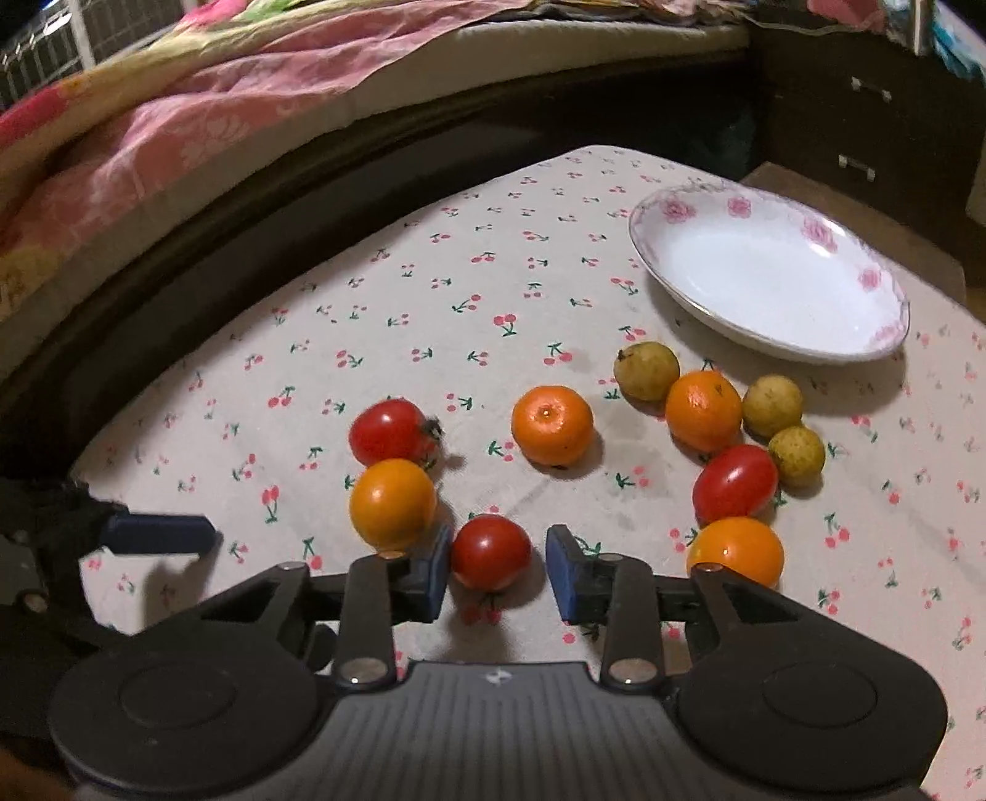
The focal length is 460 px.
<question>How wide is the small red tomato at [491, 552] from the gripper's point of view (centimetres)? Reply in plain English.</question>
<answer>For the small red tomato at [491, 552], the width is 2.4 cm.</answer>
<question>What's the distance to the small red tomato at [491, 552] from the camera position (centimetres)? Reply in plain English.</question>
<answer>Looking through the camera, the small red tomato at [491, 552] is about 13.3 cm away.</answer>
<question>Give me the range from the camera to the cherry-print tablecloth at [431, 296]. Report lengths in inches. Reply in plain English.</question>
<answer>In this image, the depth of the cherry-print tablecloth at [431, 296] is roughly 10.8 in.</answer>
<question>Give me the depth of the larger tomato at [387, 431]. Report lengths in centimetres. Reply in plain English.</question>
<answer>The larger tomato at [387, 431] lies at roughly 18.3 cm from the camera.</answer>
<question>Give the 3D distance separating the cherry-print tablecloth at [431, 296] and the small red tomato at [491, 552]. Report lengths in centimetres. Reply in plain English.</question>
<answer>distance from the cherry-print tablecloth at [431, 296] to the small red tomato at [491, 552] is roughly 18.8 cm</answer>
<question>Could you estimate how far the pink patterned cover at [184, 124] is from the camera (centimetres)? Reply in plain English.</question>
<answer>The depth of the pink patterned cover at [184, 124] is 18.6 cm.</answer>
